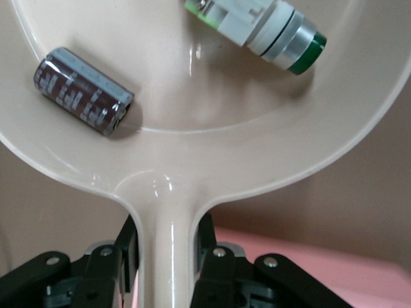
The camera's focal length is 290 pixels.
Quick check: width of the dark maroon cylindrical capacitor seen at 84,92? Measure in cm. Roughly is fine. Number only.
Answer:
3
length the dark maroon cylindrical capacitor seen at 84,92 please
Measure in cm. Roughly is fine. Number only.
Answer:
6
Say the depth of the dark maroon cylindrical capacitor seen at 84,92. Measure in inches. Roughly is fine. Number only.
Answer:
7
